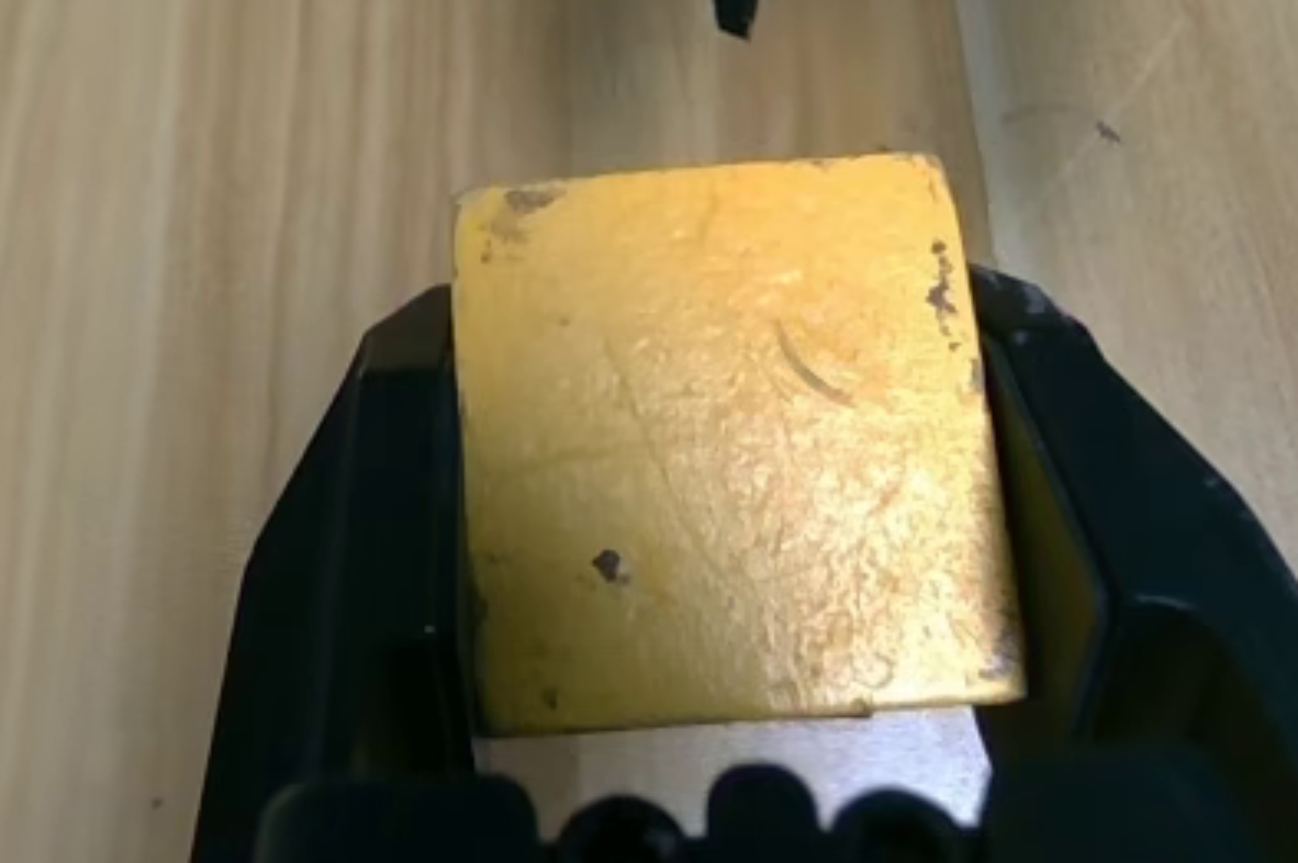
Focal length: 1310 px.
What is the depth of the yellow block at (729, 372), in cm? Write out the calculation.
Actual span ≈ 4.5 cm
Edge pixels: (715, 164), (753, 720)
Span in pixels = √((753 - 715)² + (720 - 164)²) = 557 px
Depth = focal length × actual span / span in pixels = 1310 × 4.5 / 557 = 10.6 cm
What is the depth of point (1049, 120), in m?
0.258
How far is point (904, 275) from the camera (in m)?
0.107
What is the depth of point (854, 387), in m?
0.104
